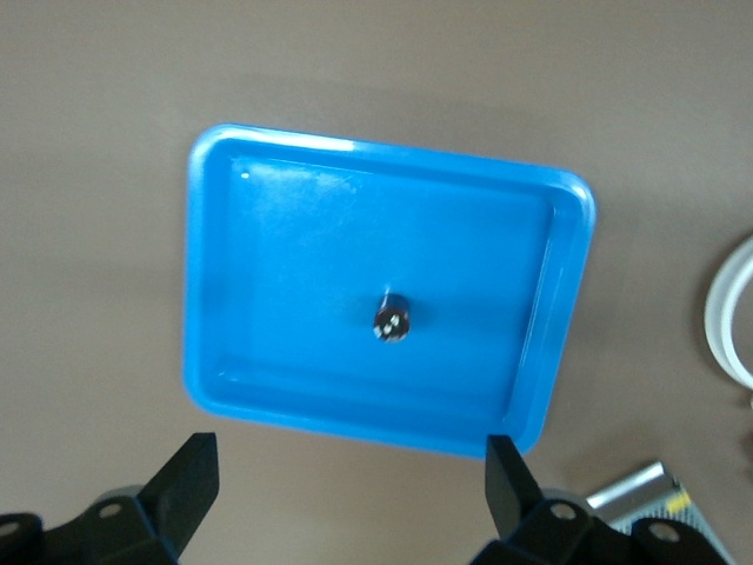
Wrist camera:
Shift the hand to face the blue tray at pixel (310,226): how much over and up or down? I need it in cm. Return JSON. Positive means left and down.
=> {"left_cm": 5.3, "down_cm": -9.5}
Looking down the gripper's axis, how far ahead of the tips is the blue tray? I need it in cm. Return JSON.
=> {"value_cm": 25.2}
